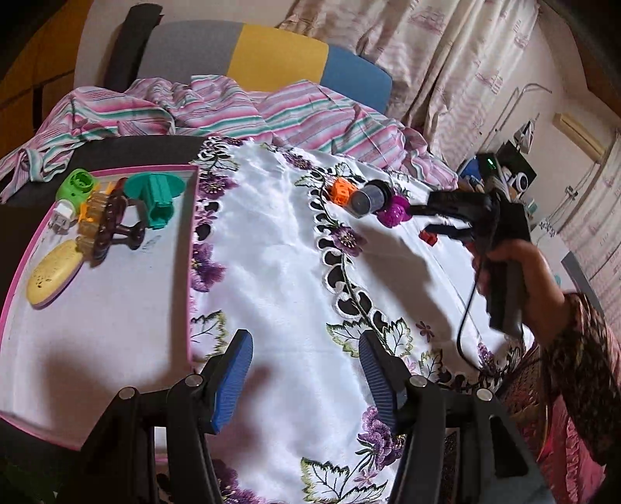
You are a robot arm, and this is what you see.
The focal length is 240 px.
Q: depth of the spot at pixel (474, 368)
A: 9.2in
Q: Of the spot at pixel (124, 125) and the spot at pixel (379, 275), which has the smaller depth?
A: the spot at pixel (379, 275)
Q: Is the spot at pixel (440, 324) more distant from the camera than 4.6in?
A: yes
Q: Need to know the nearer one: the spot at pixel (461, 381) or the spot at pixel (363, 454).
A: the spot at pixel (363, 454)
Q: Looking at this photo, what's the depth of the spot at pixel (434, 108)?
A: 39.1in
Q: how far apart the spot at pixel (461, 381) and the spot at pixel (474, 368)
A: 1.7in
